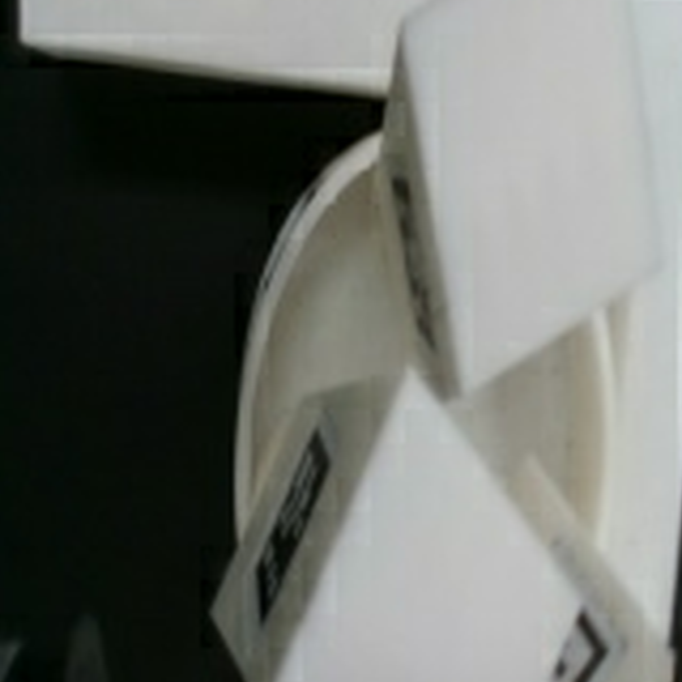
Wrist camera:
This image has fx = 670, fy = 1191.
The spot at (193, 436) — depth in millimeters? A rough figure will do. Spell it out.
one hundred ninety-five millimetres
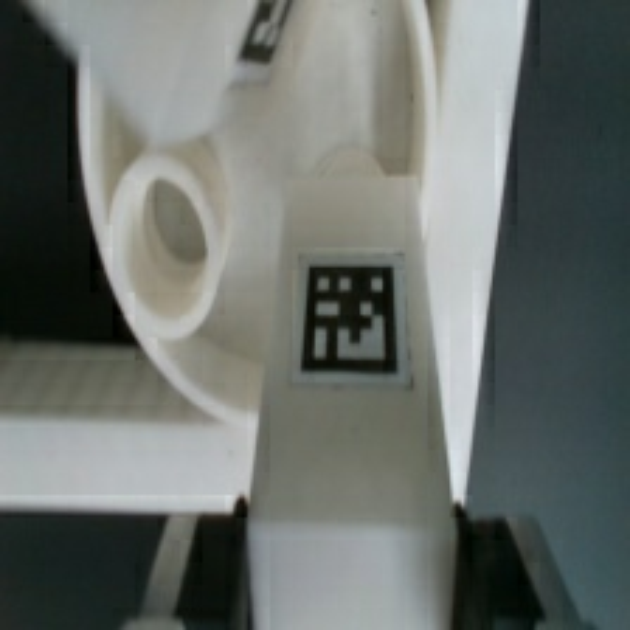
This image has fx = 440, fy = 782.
The spot at (91, 243) — depth in millimeters? A rough figure will do. Spell it out.
one hundred sixty-six millimetres
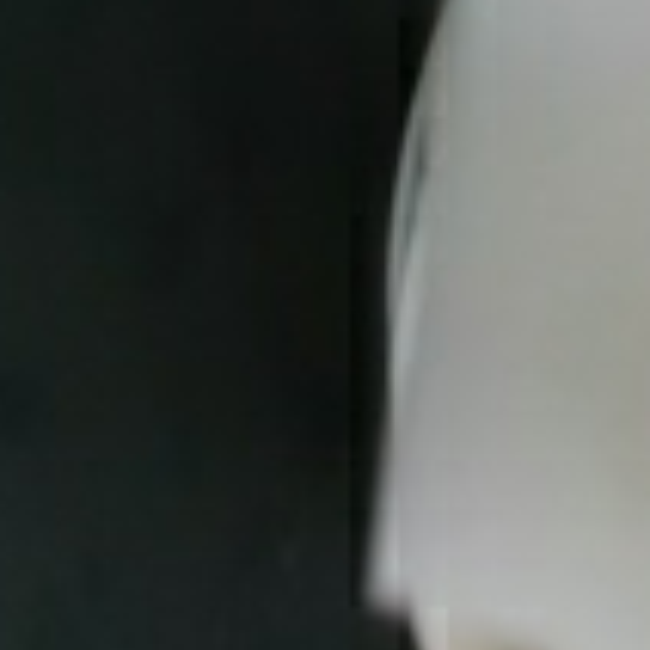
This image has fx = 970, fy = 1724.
The spot at (223, 604) — depth in millimeters? A rough figure will do. Spell it out.
one hundred eighty-seven millimetres
